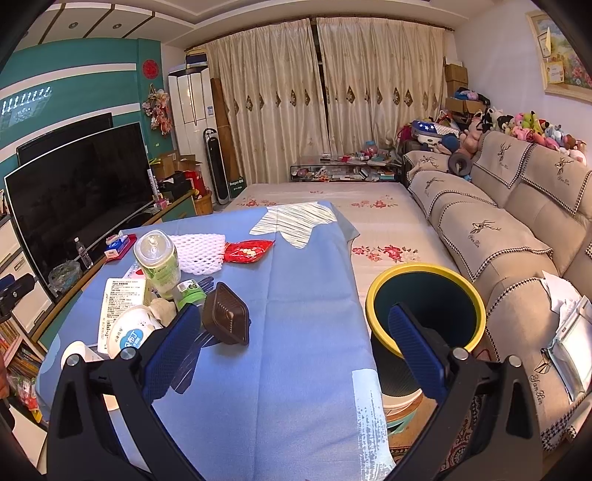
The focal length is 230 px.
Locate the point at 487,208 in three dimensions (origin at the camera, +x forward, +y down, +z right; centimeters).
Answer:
(100.8, -21.0, 118.9)

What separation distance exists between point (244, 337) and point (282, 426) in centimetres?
12.4

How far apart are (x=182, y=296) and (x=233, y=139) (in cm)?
295.8

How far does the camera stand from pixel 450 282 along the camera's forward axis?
1.264ft

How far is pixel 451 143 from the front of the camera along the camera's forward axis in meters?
1.653

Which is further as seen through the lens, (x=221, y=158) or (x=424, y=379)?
(x=221, y=158)

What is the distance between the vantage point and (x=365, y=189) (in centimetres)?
217.7

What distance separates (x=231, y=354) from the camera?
25.7 cm

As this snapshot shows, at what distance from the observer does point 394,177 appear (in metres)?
2.302

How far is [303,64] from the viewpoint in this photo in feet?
7.059

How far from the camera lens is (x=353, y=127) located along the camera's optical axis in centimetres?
255.0

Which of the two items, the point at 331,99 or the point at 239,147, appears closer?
the point at 331,99

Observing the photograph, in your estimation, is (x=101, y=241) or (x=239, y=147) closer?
(x=101, y=241)

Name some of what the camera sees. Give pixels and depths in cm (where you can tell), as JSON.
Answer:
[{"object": "beige sofa", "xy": [518, 241]}, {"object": "yellow-rimmed bin", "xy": [425, 307], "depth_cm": 44.0}, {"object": "red wrapper", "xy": [248, 251], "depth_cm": 42.7}, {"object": "brown tray", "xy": [226, 319], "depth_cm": 25.4}]

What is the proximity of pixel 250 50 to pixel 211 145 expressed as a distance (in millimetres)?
1408

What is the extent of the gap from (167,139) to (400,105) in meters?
2.839

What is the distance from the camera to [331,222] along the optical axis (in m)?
0.506

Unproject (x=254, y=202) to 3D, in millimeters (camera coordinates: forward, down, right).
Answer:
(2159, -381, -384)
